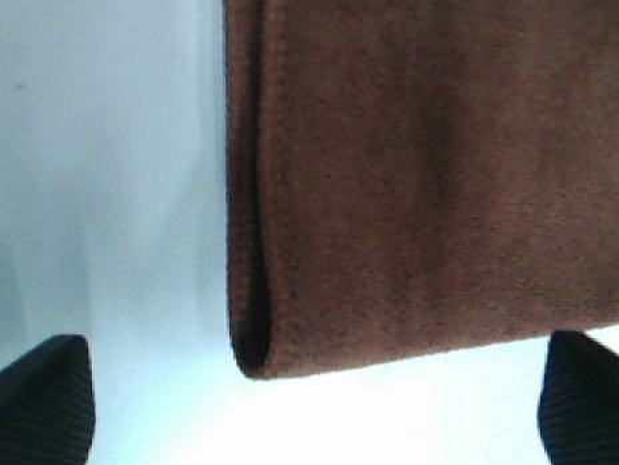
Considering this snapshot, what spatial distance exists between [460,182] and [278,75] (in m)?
0.06

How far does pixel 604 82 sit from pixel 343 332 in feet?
0.33

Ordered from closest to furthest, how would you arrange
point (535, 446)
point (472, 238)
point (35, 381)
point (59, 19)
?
point (35, 381), point (59, 19), point (472, 238), point (535, 446)

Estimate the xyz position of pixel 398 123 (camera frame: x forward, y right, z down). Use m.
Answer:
(0.158, 0.022, -0.026)

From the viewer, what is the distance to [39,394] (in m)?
0.10

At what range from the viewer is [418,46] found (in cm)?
15.4

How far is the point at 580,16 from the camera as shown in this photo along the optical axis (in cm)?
16.9

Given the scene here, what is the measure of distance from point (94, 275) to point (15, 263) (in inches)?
0.60

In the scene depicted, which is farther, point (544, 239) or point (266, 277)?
point (544, 239)

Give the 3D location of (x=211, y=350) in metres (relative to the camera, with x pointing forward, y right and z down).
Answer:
(0.156, -0.023, 0.028)

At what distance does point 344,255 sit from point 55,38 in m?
0.08

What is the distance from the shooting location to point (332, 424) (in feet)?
0.58

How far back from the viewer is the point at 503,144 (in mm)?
171

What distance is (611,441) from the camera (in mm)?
98

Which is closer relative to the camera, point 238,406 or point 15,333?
point 15,333

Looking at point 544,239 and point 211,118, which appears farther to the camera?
point 544,239

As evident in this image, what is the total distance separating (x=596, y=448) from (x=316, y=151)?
8.3cm

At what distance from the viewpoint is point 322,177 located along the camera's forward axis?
15.3 cm

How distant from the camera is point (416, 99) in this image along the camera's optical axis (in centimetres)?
15.8

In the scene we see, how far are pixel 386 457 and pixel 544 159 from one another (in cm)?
9.3

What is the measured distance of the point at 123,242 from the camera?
14.1cm

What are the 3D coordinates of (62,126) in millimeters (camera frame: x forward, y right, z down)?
(130, -49, -21)

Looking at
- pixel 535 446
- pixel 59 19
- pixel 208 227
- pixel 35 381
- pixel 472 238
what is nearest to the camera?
pixel 35 381
